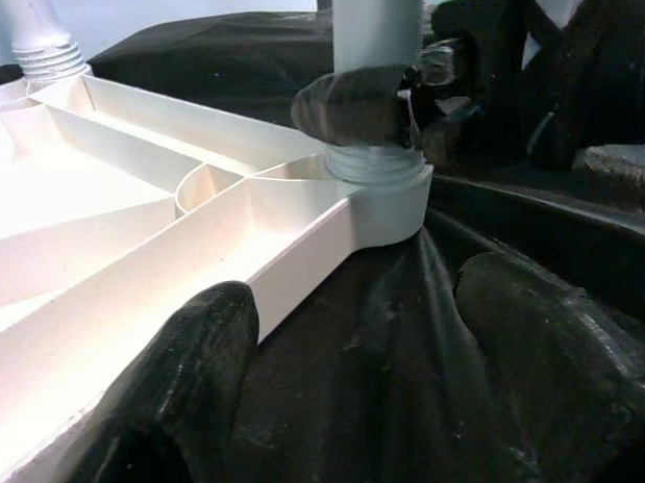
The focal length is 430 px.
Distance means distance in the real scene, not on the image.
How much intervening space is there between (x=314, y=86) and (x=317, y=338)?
0.11 m

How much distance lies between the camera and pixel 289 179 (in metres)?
0.21

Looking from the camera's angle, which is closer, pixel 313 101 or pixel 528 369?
pixel 528 369

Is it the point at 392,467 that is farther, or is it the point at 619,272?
the point at 619,272

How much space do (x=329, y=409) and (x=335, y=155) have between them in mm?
109

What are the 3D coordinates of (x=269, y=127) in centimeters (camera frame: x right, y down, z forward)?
(-3.0, -6.5, 24.3)

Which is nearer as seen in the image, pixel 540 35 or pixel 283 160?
pixel 540 35

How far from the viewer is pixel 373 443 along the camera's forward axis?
5.15 inches

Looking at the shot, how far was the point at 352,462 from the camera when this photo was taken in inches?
5.00

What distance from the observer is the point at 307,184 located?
198mm

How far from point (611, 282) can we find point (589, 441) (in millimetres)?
144

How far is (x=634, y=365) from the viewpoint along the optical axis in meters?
0.06

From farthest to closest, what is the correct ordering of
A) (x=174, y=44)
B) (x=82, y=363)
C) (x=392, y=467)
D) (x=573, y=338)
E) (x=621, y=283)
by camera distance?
(x=174, y=44), (x=621, y=283), (x=82, y=363), (x=392, y=467), (x=573, y=338)

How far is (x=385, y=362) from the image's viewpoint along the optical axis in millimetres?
153

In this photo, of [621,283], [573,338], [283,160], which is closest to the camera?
[573,338]

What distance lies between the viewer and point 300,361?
0.16 meters

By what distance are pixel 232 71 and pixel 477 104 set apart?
0.28 meters

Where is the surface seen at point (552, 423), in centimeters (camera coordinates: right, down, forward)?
(3.6, 2.9, 6.8)

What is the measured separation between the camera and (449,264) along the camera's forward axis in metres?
0.19

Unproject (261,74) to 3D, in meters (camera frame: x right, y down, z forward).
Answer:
(-0.053, -0.145, 0.370)

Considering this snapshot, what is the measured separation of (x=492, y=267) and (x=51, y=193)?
262mm

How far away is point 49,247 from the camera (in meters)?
0.18

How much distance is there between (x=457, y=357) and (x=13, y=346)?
0.478ft
